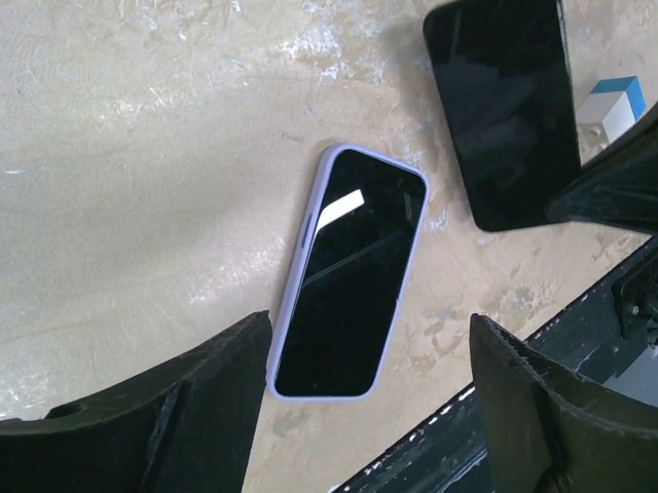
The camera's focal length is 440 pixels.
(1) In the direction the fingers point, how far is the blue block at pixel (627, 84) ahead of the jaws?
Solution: 25.3 cm
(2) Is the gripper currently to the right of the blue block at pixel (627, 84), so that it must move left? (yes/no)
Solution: no
